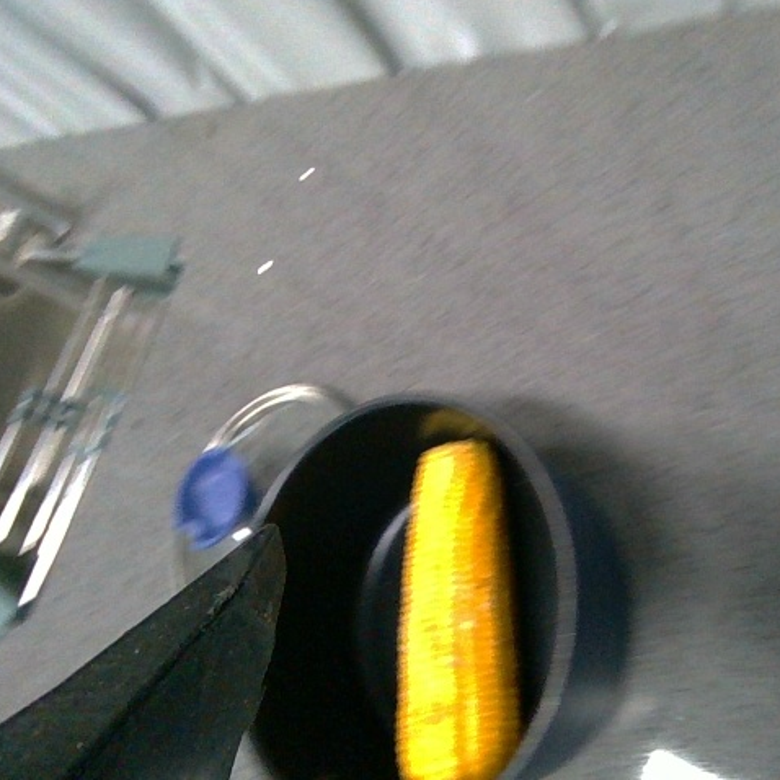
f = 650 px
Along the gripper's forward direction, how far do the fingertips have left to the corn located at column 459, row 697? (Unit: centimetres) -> The corn is 9.0 cm ahead.
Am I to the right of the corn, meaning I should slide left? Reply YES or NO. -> YES
